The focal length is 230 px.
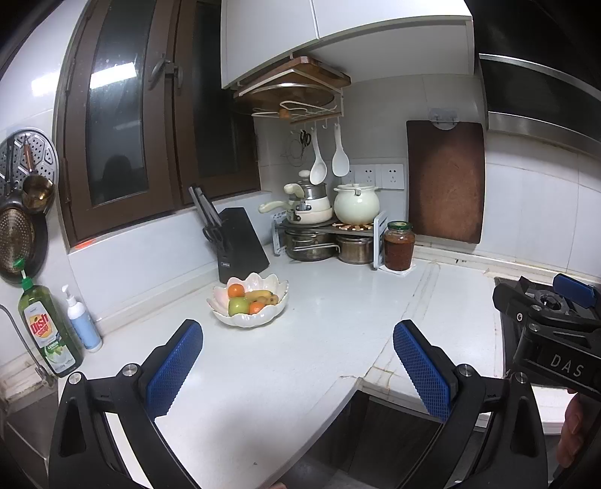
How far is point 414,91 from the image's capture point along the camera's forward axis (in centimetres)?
55.9

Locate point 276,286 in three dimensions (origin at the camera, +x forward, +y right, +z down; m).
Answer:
(0.589, -0.055, 0.078)

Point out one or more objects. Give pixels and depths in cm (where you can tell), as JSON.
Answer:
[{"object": "white petal-shaped fruit bowl", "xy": [235, 318], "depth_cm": 45.6}, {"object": "pump bottle", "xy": [81, 324]}, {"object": "jar", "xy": [399, 246], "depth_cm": 65.4}, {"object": "banana", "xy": [265, 293]}, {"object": "black knife block", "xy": [240, 243], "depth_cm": 69.1}, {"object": "pot rack", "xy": [318, 228], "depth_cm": 77.7}]

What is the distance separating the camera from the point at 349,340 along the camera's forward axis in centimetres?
43.5

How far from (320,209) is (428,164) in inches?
16.01

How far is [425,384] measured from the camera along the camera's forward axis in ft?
0.233

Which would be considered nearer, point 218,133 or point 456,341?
point 456,341

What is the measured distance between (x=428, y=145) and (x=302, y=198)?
1.538 feet

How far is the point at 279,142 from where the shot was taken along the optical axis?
2.841 ft

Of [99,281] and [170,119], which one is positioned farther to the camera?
[170,119]

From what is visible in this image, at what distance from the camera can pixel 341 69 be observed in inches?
21.98

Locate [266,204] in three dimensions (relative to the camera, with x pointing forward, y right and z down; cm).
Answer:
(69.1, -9.4, -15.5)

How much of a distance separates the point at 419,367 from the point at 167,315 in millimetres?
656

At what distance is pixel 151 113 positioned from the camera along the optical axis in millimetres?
487

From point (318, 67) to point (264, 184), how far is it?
0.540 m

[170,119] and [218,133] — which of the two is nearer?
[170,119]

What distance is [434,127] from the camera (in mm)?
555

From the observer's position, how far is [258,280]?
0.614 meters
